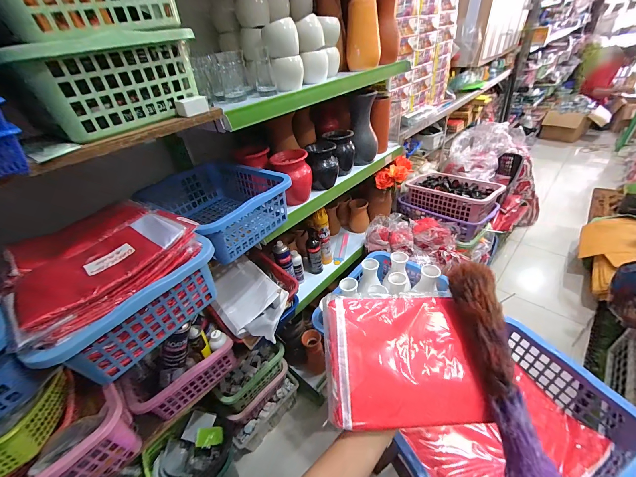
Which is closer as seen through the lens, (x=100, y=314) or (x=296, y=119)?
(x=100, y=314)

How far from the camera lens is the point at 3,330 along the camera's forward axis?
1.384 feet

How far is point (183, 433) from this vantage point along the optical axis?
95.4 centimetres

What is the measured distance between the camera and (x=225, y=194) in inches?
41.08

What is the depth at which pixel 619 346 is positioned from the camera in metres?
1.352

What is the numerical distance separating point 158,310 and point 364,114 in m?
0.972

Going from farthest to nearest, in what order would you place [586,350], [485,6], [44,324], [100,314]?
[485,6], [586,350], [100,314], [44,324]

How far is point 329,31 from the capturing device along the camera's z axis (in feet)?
2.840

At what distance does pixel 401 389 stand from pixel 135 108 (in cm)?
66.4

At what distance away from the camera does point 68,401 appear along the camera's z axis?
61.3 centimetres

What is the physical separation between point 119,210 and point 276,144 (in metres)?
0.506

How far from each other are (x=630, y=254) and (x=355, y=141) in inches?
71.11

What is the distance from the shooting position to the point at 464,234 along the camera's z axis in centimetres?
129.6

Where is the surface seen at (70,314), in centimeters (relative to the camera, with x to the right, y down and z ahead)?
(-36.4, 11.1, 39.8)

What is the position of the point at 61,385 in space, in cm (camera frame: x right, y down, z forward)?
(-57.5, 32.9, 60.6)

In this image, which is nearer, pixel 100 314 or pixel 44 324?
pixel 44 324

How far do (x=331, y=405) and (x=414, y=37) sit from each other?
1.485m

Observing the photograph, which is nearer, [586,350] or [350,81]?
[350,81]

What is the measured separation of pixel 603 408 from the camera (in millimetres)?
529

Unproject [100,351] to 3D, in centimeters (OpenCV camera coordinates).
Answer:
(-35.4, 18.4, 44.0)

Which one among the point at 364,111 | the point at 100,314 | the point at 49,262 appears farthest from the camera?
the point at 364,111

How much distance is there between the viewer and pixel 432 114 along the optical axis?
1.478 meters

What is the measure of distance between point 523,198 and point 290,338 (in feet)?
6.563
